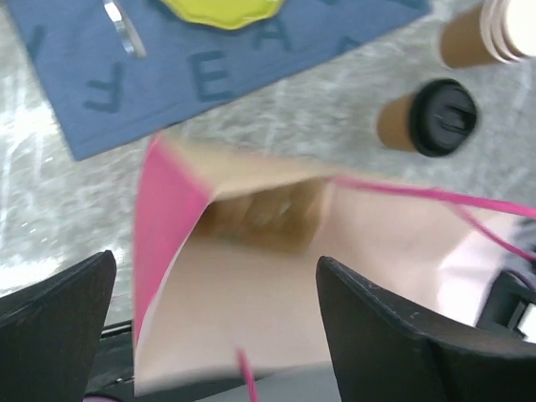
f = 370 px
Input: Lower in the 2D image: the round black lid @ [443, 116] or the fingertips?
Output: the fingertips
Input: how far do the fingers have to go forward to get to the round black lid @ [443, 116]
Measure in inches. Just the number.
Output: 10.8
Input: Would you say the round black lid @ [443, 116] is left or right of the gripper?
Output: right
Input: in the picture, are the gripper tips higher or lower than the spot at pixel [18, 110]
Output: lower
